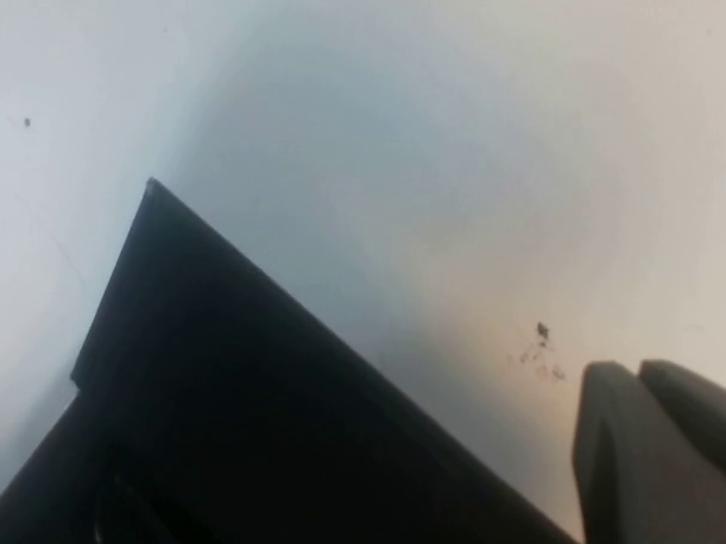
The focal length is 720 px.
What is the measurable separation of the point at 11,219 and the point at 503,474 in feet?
0.639

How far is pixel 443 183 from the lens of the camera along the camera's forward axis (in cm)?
22.4

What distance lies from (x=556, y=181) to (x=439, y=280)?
0.046m

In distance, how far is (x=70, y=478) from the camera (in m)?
0.205

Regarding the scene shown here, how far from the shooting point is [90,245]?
0.840ft

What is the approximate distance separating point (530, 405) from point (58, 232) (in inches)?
6.84

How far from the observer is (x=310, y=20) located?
24.0 centimetres

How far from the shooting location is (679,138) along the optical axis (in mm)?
204

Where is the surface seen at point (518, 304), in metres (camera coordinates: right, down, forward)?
(0.047, 0.010, 0.215)

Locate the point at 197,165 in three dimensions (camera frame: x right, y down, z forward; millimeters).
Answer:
(-56, -36, 247)

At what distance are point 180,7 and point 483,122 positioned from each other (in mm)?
115

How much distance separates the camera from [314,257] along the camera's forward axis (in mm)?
234

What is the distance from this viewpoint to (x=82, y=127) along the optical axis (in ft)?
0.852

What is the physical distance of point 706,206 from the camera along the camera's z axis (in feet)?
0.658
